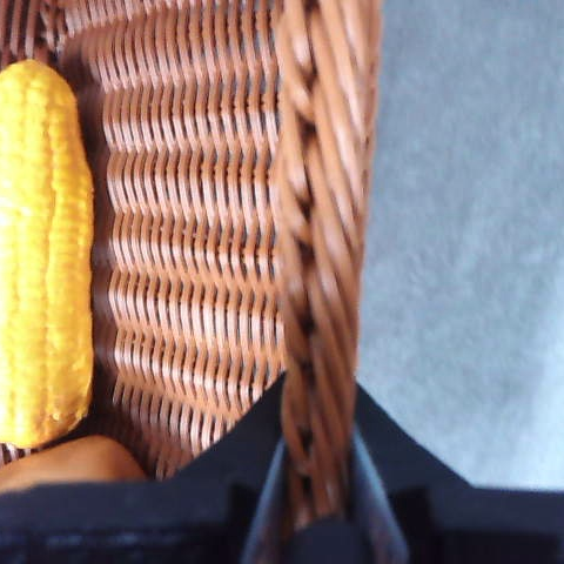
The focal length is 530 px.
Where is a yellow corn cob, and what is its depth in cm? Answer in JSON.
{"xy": [21, 346], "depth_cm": 19.2}
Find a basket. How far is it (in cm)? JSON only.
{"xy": [227, 111], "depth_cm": 17.9}
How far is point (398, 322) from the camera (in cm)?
24.5
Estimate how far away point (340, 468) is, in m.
0.093
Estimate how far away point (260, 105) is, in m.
0.174
